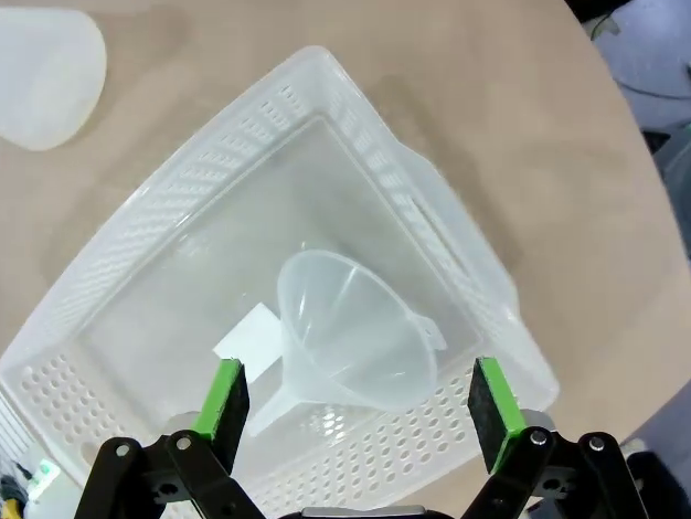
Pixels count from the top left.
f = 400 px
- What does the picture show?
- A black and green gripper is above a white plastic basket holding a translucent funnel and a small white piece, on a tan surface.
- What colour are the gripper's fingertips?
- The gripper's fingertips are bright green and black.
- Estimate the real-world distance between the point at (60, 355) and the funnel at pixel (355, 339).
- approx. 8.8 in
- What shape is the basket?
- Rectangular with rounded corners
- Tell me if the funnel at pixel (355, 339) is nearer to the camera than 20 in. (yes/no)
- yes
